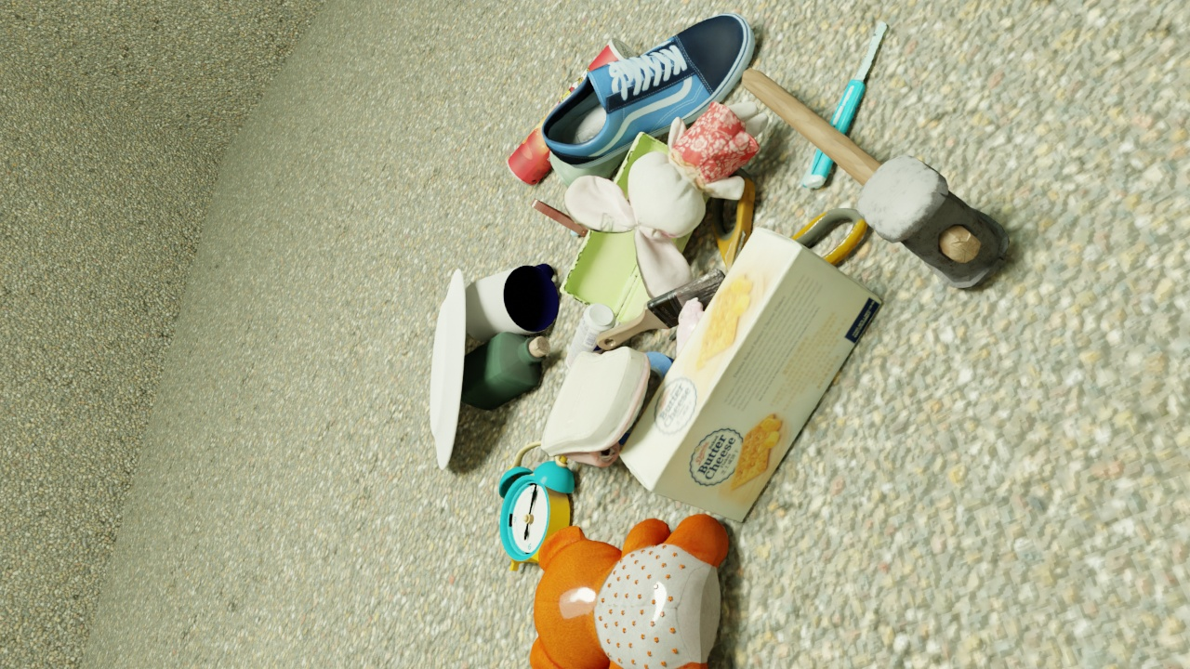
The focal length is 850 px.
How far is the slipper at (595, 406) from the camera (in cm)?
75.4
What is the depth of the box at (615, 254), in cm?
87.0
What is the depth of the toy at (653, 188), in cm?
78.1
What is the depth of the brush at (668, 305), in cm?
77.5
